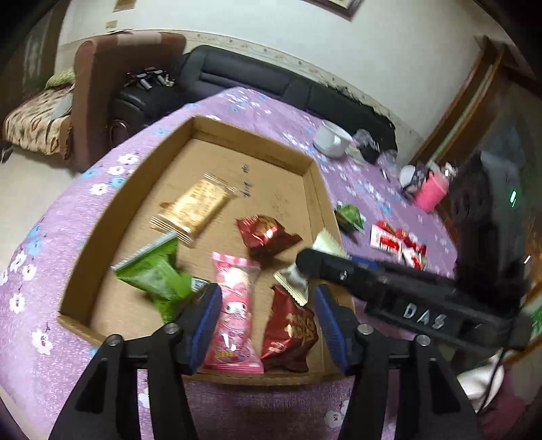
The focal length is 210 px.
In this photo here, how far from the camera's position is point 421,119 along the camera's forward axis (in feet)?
4.351

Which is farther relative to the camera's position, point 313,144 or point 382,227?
point 313,144

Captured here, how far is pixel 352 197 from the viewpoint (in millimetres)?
362

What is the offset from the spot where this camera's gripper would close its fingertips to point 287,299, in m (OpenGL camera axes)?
(0.015, -0.015, -0.020)

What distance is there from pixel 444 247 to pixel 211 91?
1.535 m

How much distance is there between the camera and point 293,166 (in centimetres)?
31.9

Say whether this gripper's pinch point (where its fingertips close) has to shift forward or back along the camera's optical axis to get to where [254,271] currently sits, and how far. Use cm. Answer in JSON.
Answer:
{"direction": "forward", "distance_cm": 3.7}

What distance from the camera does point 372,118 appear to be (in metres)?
1.303

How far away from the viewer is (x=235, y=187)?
24.3 cm

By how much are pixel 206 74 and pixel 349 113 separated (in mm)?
1087

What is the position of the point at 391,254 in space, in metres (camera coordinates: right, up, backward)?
(0.206, -0.034, -0.304)

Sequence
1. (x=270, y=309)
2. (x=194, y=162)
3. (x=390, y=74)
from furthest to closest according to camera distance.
(x=390, y=74) > (x=194, y=162) > (x=270, y=309)

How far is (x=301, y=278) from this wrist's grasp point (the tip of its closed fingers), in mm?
36

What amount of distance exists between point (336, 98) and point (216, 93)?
0.860 m

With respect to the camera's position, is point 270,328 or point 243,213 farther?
point 243,213

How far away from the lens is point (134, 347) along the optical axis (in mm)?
64

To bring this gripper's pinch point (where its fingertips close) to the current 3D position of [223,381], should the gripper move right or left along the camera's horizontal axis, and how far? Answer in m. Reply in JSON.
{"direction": "left", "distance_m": 0.023}

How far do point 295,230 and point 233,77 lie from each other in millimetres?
1458

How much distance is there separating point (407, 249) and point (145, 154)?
0.435m

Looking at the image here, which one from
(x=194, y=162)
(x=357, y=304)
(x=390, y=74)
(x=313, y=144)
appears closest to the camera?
(x=357, y=304)

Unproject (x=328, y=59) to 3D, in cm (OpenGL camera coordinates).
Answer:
(47.2, 137.2, -115.7)

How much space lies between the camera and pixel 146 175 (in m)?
0.175

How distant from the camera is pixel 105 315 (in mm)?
107

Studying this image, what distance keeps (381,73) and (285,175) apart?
1.746 metres

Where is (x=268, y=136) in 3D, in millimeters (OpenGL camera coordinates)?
(1, 192, -381)

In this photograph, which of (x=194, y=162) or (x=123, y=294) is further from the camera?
(x=194, y=162)

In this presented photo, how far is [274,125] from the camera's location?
44.7cm
